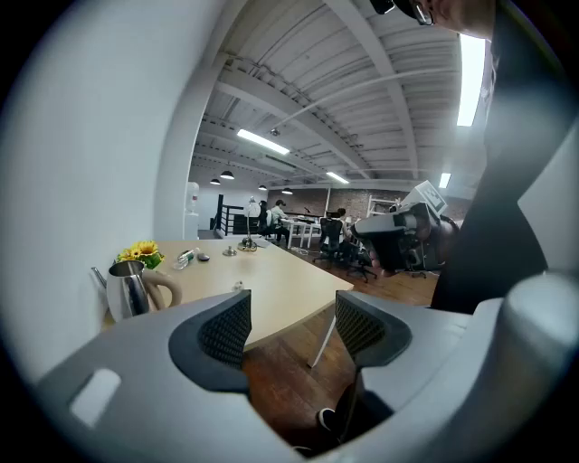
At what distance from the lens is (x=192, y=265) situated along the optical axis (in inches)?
23.42

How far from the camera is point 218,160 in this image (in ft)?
14.700

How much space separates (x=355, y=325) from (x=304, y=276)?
2.242ft

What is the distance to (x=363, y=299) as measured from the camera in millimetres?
67

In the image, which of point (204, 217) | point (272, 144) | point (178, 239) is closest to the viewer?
point (178, 239)

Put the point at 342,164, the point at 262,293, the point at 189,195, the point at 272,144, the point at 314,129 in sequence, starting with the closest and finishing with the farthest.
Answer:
the point at 262,293 < the point at 189,195 < the point at 314,129 < the point at 272,144 < the point at 342,164

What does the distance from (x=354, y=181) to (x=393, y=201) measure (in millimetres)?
1528

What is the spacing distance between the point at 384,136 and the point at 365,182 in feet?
8.009

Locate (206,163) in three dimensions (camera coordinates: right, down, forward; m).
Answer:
(-3.238, -2.528, 4.479)

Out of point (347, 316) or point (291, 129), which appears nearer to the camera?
point (347, 316)

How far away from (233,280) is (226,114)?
3.284 meters

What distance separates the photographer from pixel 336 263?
10.039 feet

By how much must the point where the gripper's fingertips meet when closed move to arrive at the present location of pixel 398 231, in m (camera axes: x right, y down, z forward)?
(0.150, -0.049, 0.060)

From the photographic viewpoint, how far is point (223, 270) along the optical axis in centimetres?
62.4

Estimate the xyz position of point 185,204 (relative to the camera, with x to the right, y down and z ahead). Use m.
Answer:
(-1.480, -0.338, 1.636)

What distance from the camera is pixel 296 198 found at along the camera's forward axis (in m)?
5.162

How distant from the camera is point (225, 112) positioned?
2125 mm

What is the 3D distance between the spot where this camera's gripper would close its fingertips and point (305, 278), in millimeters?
618

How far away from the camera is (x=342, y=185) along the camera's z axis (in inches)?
192.96

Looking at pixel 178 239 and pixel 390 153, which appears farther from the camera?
pixel 390 153

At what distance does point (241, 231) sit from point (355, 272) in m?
3.365

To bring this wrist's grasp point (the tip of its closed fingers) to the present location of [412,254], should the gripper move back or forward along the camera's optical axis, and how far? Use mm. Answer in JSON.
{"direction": "forward", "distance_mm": 63}

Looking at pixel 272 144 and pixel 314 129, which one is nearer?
pixel 314 129

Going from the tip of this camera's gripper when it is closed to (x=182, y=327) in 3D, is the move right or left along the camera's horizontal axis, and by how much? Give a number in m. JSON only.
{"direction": "left", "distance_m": 0.052}

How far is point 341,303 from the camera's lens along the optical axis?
0.267ft

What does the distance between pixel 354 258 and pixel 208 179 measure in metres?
5.516

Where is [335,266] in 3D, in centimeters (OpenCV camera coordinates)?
(98.5, 83.9, 289.8)
